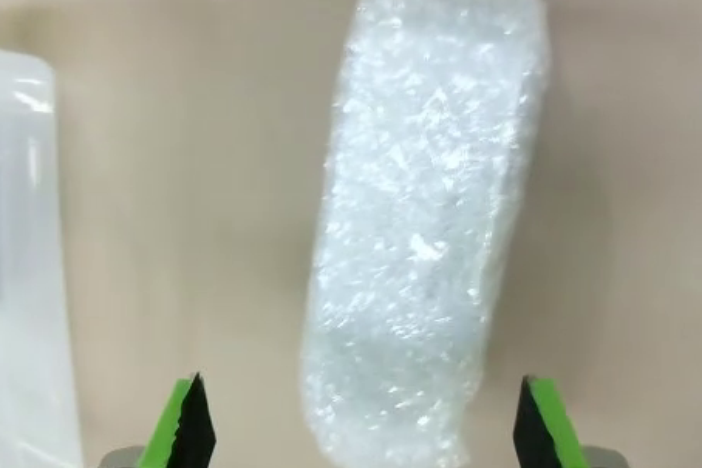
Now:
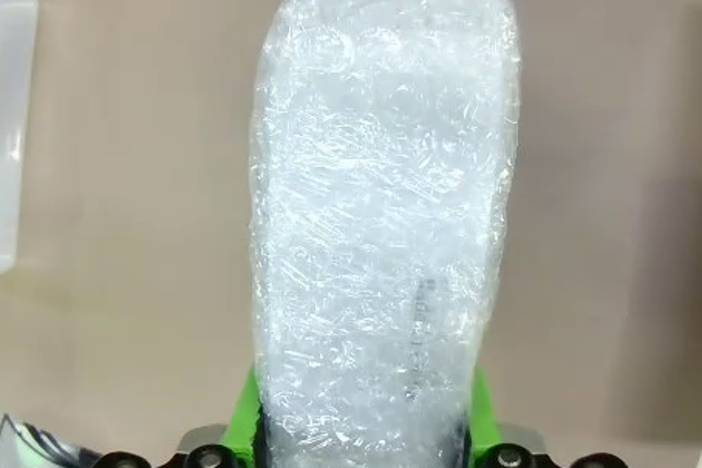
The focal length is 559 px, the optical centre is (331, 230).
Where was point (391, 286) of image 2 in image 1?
moved
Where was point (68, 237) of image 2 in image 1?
hidden
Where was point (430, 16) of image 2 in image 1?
moved
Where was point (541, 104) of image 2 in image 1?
out of view
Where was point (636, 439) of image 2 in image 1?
out of view
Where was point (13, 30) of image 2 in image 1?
[8, 148]
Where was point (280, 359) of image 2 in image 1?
moved
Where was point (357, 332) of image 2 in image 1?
moved
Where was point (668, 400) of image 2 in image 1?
out of view
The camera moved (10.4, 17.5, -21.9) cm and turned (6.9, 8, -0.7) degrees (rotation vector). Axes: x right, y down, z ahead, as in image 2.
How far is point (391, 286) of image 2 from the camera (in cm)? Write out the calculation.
Same point in image 1: it moved, so can't triangulate
Estimated depth ≈ 10.8 cm
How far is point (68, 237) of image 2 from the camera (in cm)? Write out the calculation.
Same point in image 1: hidden, so can't triangulate
Estimated depth ≈ 50.0 cm
